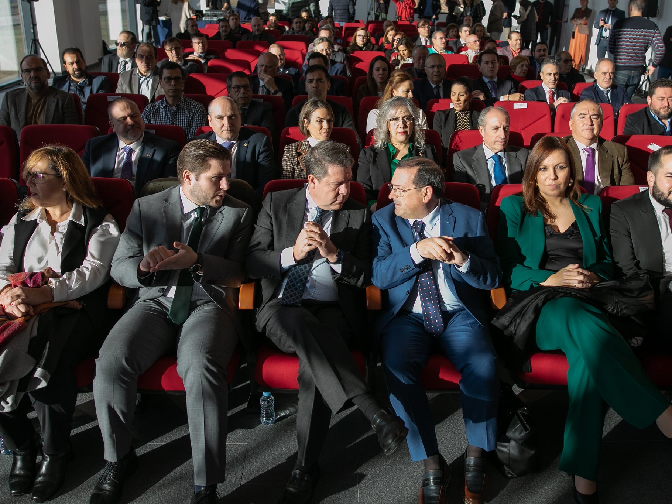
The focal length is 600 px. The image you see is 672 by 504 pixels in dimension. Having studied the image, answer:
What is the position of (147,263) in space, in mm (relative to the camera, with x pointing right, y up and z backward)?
(-677, -42, -2167)

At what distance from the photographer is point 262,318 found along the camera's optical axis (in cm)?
230

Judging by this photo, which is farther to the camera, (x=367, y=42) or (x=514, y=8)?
(x=514, y=8)

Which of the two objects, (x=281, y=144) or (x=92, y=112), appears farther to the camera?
(x=92, y=112)

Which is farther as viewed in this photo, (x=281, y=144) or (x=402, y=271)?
(x=281, y=144)

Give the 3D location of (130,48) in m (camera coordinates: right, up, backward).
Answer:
(-2.28, 2.26, -6.69)

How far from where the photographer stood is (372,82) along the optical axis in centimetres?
557

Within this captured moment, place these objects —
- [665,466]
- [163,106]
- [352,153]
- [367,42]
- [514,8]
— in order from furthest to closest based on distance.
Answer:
[514,8]
[367,42]
[163,106]
[352,153]
[665,466]

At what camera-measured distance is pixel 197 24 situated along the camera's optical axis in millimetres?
10946

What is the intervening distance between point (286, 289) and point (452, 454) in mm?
896

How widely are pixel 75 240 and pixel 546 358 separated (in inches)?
73.6

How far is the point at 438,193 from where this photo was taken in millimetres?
2407

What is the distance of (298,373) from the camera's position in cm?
213

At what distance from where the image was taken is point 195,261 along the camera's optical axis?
2.26 metres

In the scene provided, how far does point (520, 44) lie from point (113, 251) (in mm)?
7281

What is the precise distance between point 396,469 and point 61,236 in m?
1.59

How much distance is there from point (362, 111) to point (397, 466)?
3161mm

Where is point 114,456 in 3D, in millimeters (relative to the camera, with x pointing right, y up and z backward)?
(-752, -693, -2047)

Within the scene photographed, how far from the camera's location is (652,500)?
2.06 m

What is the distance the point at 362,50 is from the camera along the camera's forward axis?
8113 millimetres

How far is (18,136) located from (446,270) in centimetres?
380

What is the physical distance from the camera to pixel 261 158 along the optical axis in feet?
11.4

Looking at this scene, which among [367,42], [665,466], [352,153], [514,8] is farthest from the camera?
[514,8]
